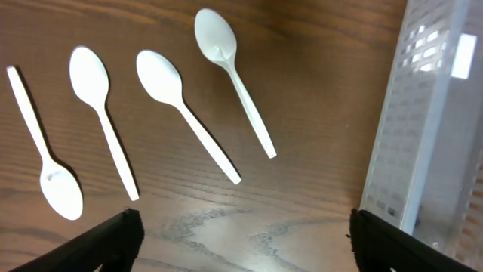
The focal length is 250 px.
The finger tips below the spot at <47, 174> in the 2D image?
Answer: yes
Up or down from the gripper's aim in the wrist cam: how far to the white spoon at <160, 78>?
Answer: up by 1.5 cm
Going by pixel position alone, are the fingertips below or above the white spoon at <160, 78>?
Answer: below
